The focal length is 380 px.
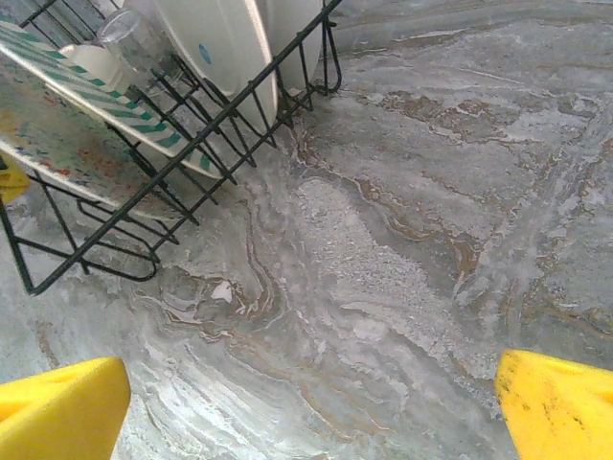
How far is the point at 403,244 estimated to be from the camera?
11.27 inches

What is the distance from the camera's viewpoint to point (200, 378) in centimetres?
29.6

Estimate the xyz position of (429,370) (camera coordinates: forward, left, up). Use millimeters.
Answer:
(240, -79, -90)

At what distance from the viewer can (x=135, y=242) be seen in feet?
1.298

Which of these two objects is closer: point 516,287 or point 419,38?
point 516,287

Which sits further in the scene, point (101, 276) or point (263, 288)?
point (101, 276)

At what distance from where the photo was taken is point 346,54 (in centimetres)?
41.3

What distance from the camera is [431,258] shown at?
0.273m

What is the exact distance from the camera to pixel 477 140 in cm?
30.4

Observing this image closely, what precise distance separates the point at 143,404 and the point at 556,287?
1.045 feet

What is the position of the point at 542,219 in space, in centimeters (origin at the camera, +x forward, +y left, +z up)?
(25.7, -16.3, 0.7)

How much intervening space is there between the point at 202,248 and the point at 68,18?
65.5 cm

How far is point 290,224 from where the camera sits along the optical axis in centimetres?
33.4

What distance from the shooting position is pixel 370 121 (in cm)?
35.5

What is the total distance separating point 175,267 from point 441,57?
327 millimetres

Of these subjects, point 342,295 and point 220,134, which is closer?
point 342,295

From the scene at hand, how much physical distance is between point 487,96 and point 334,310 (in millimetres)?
225
